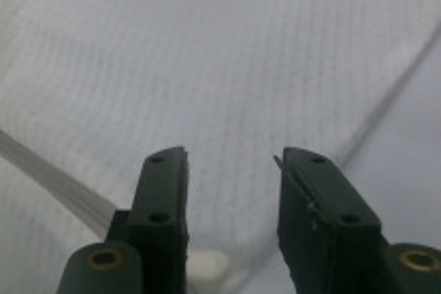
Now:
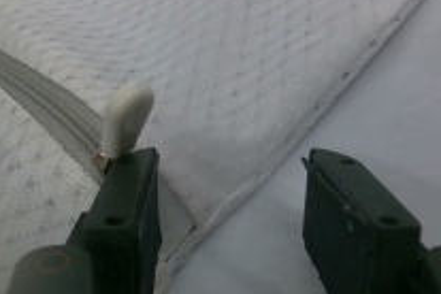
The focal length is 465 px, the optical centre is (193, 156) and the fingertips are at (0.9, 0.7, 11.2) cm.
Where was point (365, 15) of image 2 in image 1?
[331, 138]
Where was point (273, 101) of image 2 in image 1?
[262, 207]
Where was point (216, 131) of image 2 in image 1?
[220, 233]
